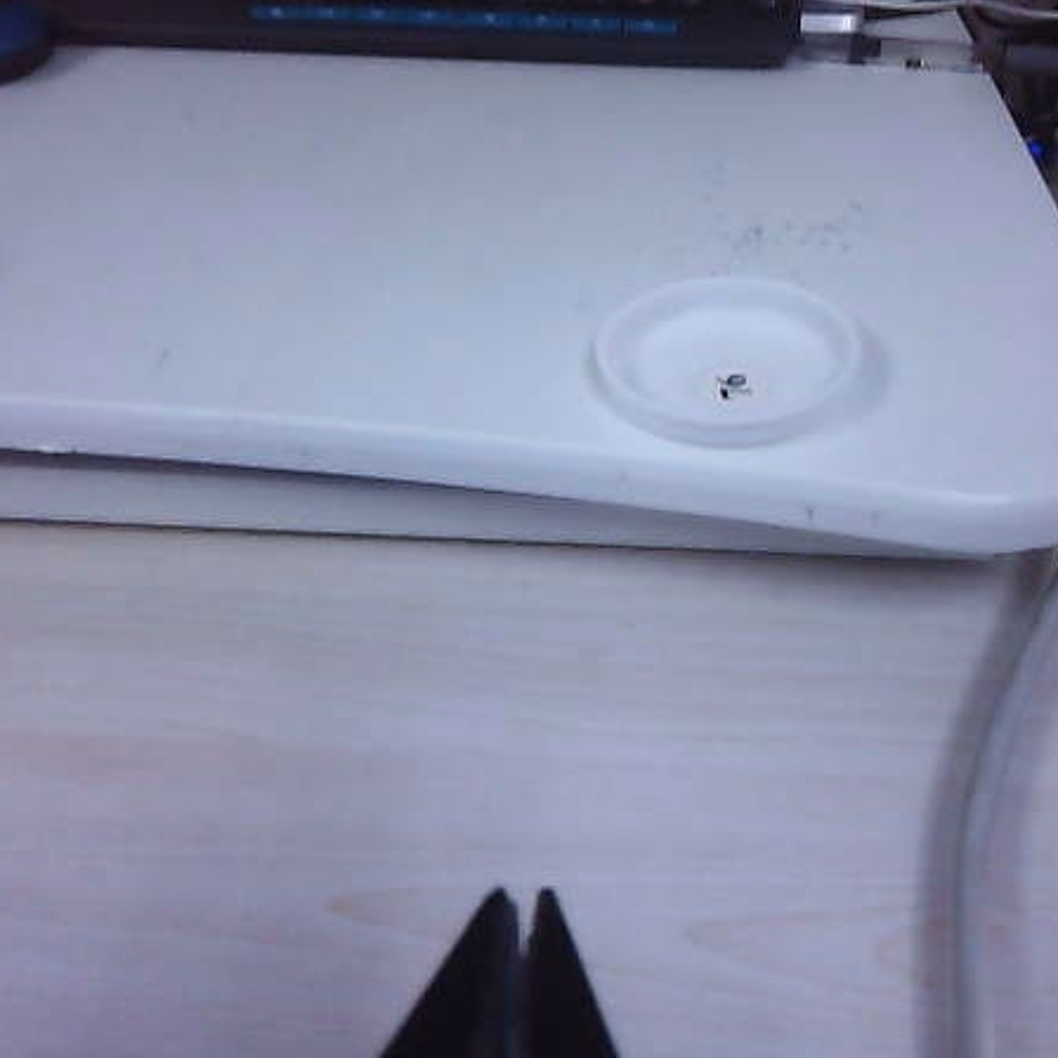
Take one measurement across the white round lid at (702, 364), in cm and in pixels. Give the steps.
Physical span ~ 6.9 cm
Edge pixels: (593, 364), (863, 364)
Span in the image = 863 - 593 = 270 px
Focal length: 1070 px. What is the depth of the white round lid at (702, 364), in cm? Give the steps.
Depth = focal length * physical span / span in the image = 1070 * 6.9 / 270 = 27.3 cm
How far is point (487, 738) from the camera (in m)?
0.263
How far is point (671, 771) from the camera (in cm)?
25.6
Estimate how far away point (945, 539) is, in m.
0.252
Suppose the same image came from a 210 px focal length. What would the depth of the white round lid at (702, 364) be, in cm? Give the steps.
Depth = focal length * physical span / span in the image = 210 * 6.9 / 270 = 5.4 cm
